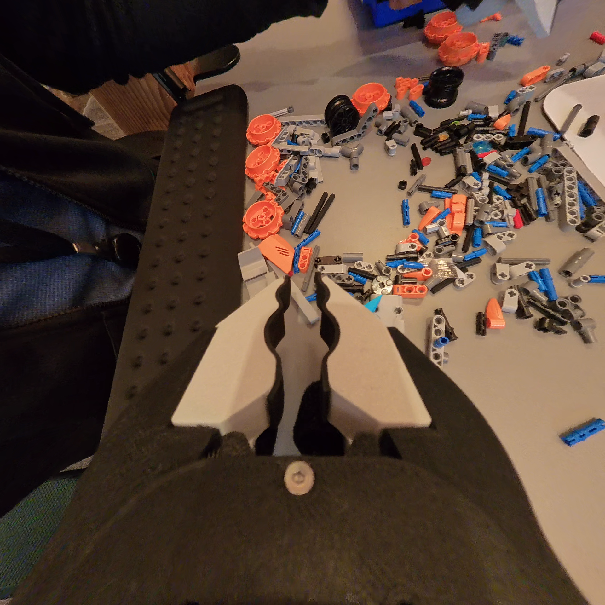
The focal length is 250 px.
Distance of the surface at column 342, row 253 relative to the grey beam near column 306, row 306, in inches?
2.3
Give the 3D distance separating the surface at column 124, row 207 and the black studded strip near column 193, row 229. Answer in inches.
3.3
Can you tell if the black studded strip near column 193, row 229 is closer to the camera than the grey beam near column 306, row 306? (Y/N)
N
